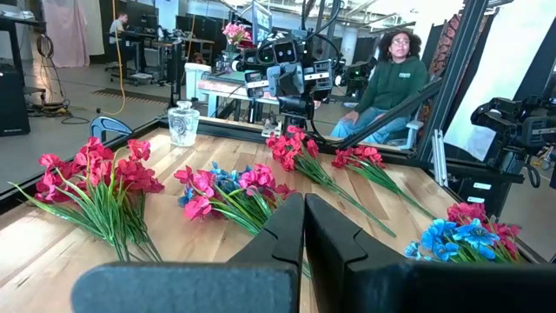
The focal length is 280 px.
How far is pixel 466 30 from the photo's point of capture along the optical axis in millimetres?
643

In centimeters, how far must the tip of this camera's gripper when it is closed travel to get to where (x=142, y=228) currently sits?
31.6

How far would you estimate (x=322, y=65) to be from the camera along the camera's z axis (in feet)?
1.848

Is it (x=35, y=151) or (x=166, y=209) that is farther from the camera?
(x=35, y=151)

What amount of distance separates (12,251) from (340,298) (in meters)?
0.391

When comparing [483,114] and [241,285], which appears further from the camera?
[483,114]

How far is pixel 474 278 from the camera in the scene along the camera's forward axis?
0.035 m

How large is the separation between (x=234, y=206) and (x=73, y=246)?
192mm

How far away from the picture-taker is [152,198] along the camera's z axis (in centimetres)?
43.7

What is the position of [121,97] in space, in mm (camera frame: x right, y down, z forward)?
(-2446, -940, 4309)

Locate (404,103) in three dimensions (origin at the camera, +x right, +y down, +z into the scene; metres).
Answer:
(0.319, -0.141, 0.718)

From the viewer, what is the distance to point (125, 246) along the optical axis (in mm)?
321

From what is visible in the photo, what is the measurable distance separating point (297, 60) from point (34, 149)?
110.88 inches

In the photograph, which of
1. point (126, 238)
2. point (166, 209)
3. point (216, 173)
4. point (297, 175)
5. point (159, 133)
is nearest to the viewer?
point (126, 238)

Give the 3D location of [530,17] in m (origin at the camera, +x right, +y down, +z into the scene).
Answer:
(1.969, -1.107, 2.193)

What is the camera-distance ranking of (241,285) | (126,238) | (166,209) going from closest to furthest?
(241,285) → (126,238) → (166,209)

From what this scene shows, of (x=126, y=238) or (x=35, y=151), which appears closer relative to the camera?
(x=126, y=238)

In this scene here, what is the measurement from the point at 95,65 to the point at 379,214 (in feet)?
20.744

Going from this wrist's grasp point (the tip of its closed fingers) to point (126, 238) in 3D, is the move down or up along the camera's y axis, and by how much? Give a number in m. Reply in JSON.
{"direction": "down", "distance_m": 0.075}

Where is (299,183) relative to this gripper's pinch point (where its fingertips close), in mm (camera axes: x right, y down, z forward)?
(29, 30, 461)

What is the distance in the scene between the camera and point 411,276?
38mm

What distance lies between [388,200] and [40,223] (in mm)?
553

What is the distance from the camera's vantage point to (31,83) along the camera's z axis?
360.0cm

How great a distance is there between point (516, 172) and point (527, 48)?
209.2 cm

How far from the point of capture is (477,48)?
2759 mm

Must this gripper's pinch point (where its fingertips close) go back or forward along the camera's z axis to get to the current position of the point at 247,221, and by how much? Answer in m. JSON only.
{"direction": "forward", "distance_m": 0.271}

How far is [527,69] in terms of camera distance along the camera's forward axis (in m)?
2.128
